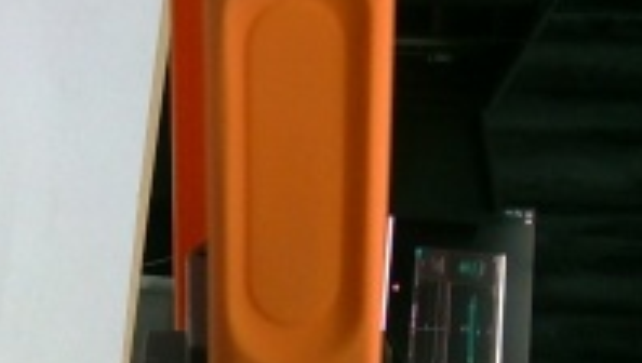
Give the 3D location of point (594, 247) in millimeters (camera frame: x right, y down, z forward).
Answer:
(756, 195, 2129)

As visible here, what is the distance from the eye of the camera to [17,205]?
290 millimetres

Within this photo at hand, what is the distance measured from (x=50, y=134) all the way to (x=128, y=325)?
0.590 ft

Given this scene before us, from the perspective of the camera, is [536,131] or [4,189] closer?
[4,189]

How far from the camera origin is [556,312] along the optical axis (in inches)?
82.04

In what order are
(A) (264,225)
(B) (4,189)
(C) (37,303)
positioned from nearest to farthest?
(A) (264,225) < (B) (4,189) < (C) (37,303)

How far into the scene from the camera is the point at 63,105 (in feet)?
1.09

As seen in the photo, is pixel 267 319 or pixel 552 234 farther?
pixel 552 234

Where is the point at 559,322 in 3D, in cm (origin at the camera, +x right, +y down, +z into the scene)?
(65.4, 40.1, 207.8)

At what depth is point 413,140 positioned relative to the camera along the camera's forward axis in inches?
74.80

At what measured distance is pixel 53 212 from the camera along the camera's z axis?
1.071 feet

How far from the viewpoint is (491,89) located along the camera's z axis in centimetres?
202.2

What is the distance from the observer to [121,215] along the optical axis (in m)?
0.43

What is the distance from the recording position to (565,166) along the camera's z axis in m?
2.18

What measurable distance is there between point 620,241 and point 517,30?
2.491 ft

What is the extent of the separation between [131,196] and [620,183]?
6.469 ft

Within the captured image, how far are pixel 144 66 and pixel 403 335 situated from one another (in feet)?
4.35

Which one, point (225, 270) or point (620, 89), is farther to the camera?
point (620, 89)

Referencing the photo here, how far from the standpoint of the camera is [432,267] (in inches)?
67.46

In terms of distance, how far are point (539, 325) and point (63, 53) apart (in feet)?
6.38

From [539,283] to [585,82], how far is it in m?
0.60

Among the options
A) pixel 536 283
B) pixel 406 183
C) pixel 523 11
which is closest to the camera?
pixel 523 11

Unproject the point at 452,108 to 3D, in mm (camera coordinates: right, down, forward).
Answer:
(342, -191, 2023)
